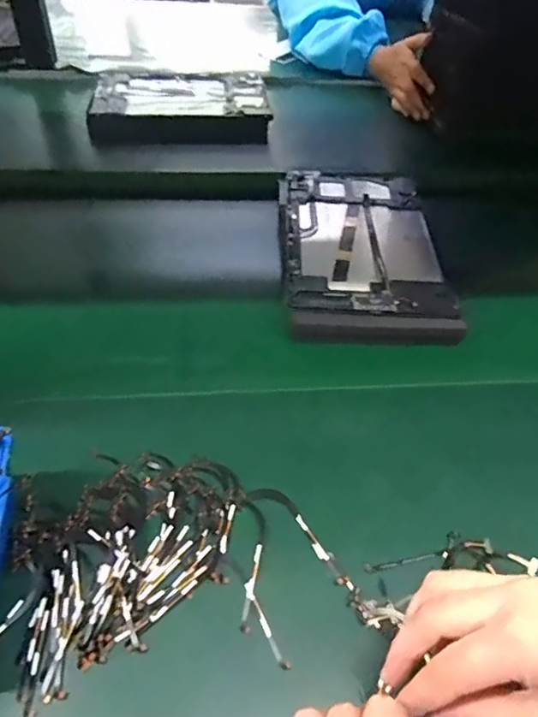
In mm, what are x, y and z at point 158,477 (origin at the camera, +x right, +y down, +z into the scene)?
(-77, 83, 373)

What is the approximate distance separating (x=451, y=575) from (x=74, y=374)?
1.089ft

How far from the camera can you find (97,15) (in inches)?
44.75

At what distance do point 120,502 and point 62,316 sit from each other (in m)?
0.230

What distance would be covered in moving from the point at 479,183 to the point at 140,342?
479mm

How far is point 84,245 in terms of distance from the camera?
2.015 ft

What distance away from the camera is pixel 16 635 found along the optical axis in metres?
0.304

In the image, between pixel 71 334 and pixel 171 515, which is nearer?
pixel 171 515

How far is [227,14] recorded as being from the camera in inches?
43.43

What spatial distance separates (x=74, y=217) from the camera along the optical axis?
0.617 meters

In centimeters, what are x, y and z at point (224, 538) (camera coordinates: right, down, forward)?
(-2.9, 11.7, 34.5)

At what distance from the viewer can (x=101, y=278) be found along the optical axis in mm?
613

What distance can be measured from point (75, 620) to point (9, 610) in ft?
0.126

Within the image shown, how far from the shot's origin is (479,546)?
0.349 m

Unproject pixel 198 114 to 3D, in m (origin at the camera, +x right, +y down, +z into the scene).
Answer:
(-0.096, -0.333, 0.727)

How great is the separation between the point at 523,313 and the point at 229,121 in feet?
1.546

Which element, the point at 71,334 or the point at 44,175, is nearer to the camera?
the point at 71,334

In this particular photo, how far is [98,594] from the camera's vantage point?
0.315 meters

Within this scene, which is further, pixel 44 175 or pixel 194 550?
pixel 44 175

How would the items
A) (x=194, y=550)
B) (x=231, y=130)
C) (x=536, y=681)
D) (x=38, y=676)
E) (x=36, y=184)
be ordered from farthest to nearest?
(x=231, y=130) > (x=36, y=184) > (x=194, y=550) > (x=38, y=676) > (x=536, y=681)

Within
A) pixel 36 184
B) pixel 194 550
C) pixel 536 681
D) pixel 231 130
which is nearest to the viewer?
pixel 536 681

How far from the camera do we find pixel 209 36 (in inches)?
44.65

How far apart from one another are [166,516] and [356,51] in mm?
783
